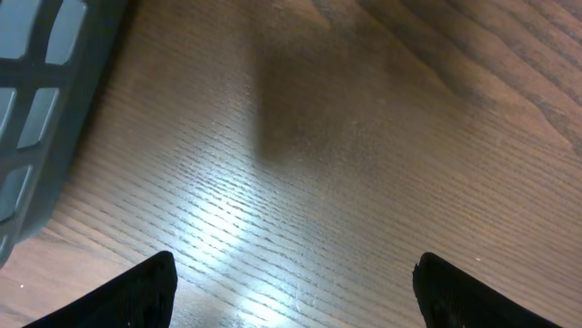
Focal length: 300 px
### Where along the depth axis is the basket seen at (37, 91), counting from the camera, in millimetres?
110 millimetres

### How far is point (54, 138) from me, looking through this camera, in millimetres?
133 millimetres

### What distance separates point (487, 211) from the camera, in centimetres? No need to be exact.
18 centimetres

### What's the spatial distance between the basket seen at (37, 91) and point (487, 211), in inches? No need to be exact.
9 inches

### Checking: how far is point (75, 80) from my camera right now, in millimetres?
130 millimetres

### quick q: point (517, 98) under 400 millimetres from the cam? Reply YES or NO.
YES

